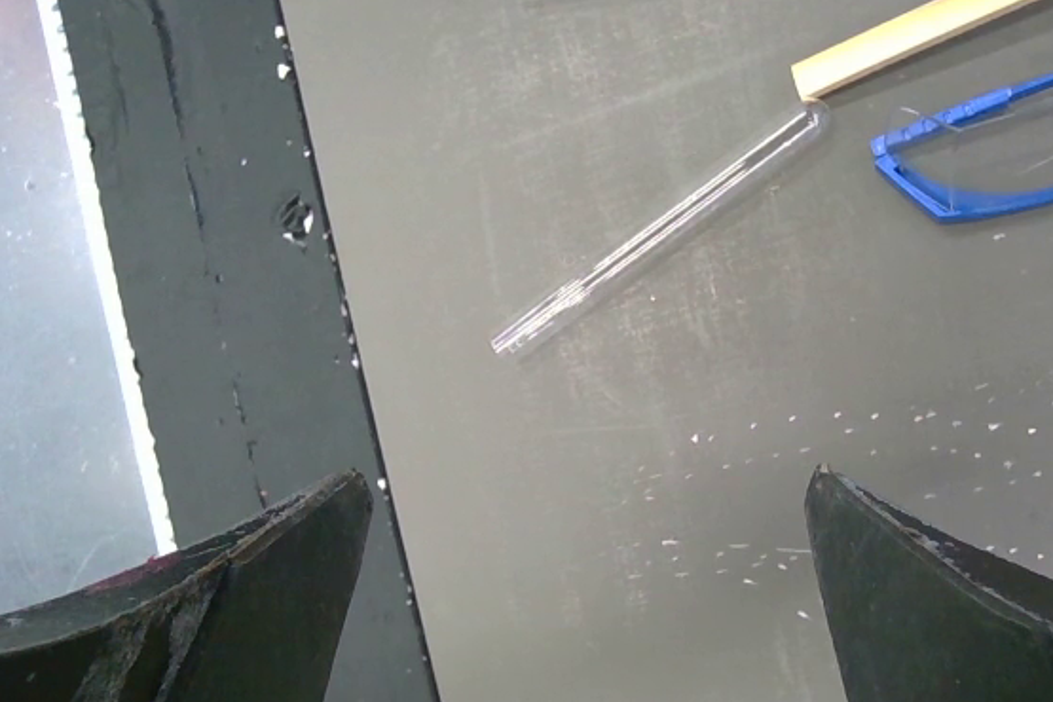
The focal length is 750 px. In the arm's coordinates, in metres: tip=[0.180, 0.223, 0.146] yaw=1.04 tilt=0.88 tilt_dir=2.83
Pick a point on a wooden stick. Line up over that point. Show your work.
Wooden stick: at (966, 6)
Going straight down, the gripper lands at: (685, 438)
Error right in the image ≈ 0.093 m
Error up in the image ≈ 0.144 m
Image right, in the arm's axes = (cos(yaw), sin(yaw)) = (cos(1.04), sin(1.04)) = (0.506, 0.862)
Image up, in the arm's axes = (-sin(yaw), cos(yaw)) = (-0.862, 0.506)
Move = error right · image right + error up · image up = 0.093 · (0.506, 0.862) + 0.144 · (-0.862, 0.506) = (-0.077, 0.153) m
New position = tip + move = (0.180, 0.223) + (-0.077, 0.153) = (0.103, 0.376) m
Length of the move = √((-0.077)² + 0.153²) = 0.171 m
Lined up already (within 0.02 m)? 0.171 ≥ 0.02, so no
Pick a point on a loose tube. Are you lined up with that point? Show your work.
Loose tube: at (663, 236)
Going straight down, the gripper lands at: (685, 438)
Error right in the image ≈ -0.009 m
Error up in the image ≈ 0.077 m
Image right, in the arm's axes = (cos(yaw), sin(yaw)) = (cos(1.04), sin(1.04)) = (0.506, 0.862)
Image up, in the arm's axes = (-sin(yaw), cos(yaw)) = (-0.862, 0.506)
Move = error right · image right + error up · image up = -0.009 · (0.506, 0.862) + 0.077 · (-0.862, 0.506) = (-0.071, 0.031) m
New position = tip + move = (0.180, 0.223) + (-0.071, 0.031) = (0.109, 0.254) m
Length of the move = √((-0.071)² + 0.031²) = 0.077 m
Lined up (within 0.02 m)? 0.077 ≥ 0.02, so no
